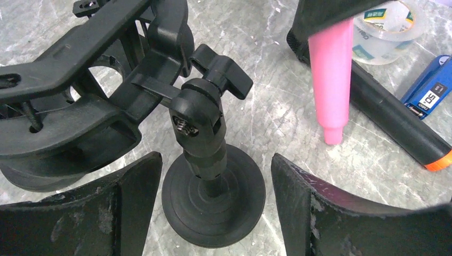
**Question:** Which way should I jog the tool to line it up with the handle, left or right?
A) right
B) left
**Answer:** A) right

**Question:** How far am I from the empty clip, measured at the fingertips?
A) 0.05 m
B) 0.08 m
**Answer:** B) 0.08 m

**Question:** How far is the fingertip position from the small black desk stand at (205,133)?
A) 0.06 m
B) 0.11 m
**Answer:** A) 0.06 m

